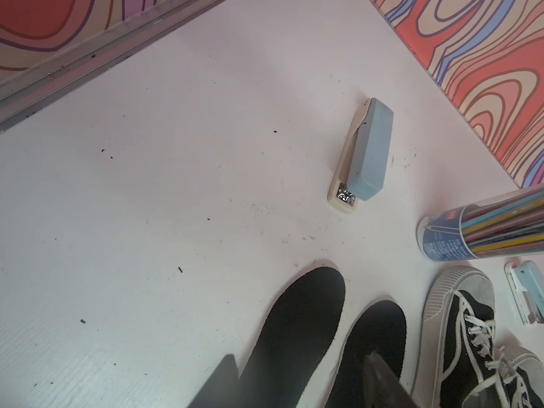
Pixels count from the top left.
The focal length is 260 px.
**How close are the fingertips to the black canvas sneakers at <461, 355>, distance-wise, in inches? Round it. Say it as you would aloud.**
twelve inches

